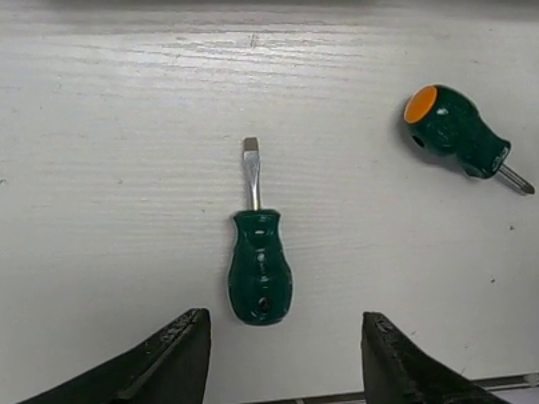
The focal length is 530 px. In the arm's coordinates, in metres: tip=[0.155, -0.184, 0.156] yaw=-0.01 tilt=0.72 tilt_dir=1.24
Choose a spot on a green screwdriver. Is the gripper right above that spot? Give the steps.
Green screwdriver: pixel (260, 272)
Going straight down, the gripper lands at: (223, 240)
Error right in the image ≈ 0.015 m
Error up in the image ≈ -0.013 m
Image right, in the arm's axes = (cos(yaw), sin(yaw)) = (cos(-0.01), sin(-0.01)) = (1.000, -0.010)
Image up, in the arm's axes = (-sin(yaw), cos(yaw)) = (0.010, 1.000)
Move = error right · image right + error up · image up = 0.015 · (1.000, -0.010) + (-0.013) · (0.010, 1.000) = (0.015, -0.013) m
Target = tip + move = (0.155, -0.184) + (0.015, -0.013) = (0.170, -0.197) m
Length of the move = √(0.015² + (-0.013)²) = 0.01985 m
Lined up (within 0.02 m)? 0.01985 < 0.02, so yes
